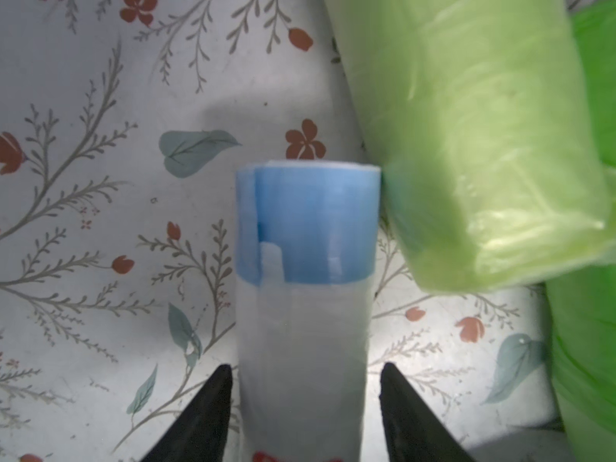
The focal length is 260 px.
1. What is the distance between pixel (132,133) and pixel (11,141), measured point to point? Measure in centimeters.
5.2
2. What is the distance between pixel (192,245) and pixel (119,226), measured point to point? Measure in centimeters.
3.2
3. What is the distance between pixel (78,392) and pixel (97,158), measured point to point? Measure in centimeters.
10.2
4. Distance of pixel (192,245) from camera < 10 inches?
Yes.
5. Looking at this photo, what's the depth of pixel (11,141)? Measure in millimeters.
105
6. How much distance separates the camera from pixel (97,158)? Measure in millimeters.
105
